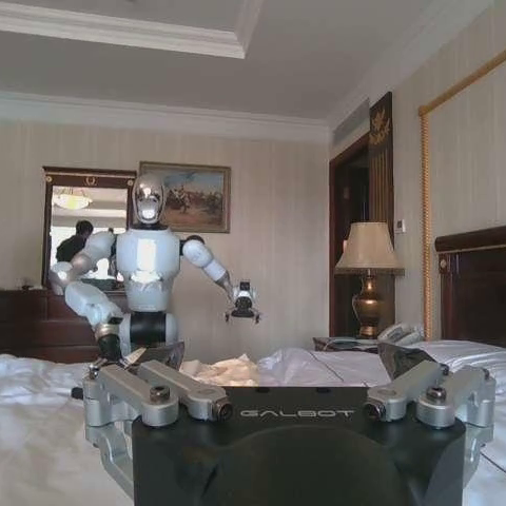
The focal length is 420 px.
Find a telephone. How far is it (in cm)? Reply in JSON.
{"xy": [402, 334], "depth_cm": 226.0}
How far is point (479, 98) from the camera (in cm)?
201.3
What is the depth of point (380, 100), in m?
2.978
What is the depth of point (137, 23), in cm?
268.7
